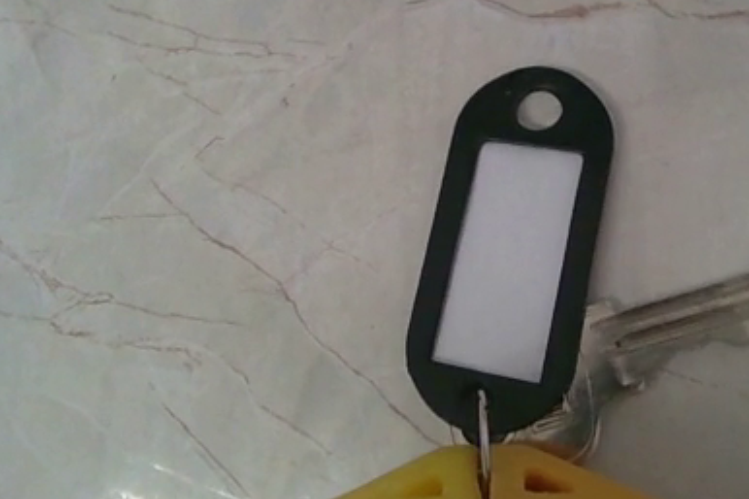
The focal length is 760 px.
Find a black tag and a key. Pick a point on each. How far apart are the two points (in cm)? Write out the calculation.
Black tag: pixel (449, 387), depth ≈ 9.8 cm
Key: pixel (629, 344), depth ≈ 9.6 cm
Gap across the image ≈ 2.4 cm
Depth gap = 9.8 - 9.6 = 0.2 cm
Total distance = sqrt(gap across the image^2 + depth gap^2) = sqrt(2.4^2 + 0.2^2) = 2.4 cm
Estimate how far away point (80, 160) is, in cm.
12.0
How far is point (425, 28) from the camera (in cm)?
11.1
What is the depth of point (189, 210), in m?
0.114
